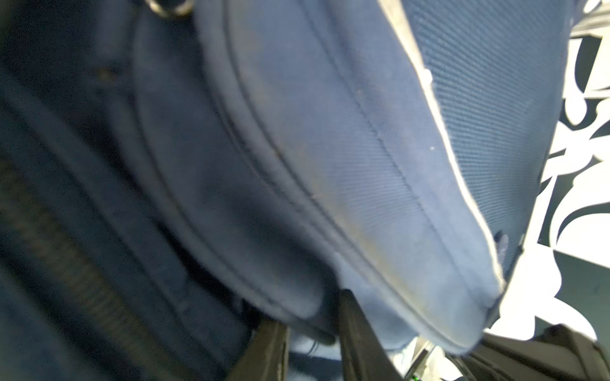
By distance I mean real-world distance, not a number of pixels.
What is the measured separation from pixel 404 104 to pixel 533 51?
0.310 ft

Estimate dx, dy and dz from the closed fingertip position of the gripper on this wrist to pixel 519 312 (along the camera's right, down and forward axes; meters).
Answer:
(0.552, 0.265, 0.464)

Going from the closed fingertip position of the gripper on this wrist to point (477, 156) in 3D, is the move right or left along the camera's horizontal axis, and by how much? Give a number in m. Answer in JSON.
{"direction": "right", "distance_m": 0.078}

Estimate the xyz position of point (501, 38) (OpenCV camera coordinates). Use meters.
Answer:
(0.076, -0.054, 0.084)

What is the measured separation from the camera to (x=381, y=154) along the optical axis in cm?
6.6

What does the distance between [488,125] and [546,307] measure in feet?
2.380

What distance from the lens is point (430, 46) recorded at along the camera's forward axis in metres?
0.066

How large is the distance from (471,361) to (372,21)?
21.0 centimetres

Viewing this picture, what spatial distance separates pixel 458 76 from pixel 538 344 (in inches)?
7.48

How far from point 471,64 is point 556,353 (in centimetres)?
19.4

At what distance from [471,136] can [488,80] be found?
0.070 ft

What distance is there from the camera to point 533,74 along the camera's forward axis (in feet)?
0.352

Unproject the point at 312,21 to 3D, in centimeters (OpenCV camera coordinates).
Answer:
(0.1, -3.5, 4.9)

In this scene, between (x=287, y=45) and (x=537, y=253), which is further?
(x=537, y=253)

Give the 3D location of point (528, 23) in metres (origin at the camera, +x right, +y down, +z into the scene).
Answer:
(0.095, -0.065, 0.092)

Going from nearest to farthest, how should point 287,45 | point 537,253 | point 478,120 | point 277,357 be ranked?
point 287,45 → point 277,357 → point 478,120 → point 537,253

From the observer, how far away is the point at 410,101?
0.062m

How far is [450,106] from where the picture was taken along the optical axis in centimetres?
8.0

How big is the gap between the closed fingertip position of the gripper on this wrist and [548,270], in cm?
73.9

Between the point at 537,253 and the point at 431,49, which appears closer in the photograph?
the point at 431,49

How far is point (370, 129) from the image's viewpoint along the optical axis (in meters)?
0.062

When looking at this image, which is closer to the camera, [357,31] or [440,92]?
[357,31]

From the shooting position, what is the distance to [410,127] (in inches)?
2.58

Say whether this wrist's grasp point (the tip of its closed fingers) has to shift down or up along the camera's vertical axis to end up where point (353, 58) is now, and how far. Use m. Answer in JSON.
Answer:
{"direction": "up", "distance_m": 0.080}

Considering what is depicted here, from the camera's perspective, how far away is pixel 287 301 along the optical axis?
0.240 ft

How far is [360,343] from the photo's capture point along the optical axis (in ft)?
0.202

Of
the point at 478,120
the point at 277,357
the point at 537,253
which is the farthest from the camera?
the point at 537,253
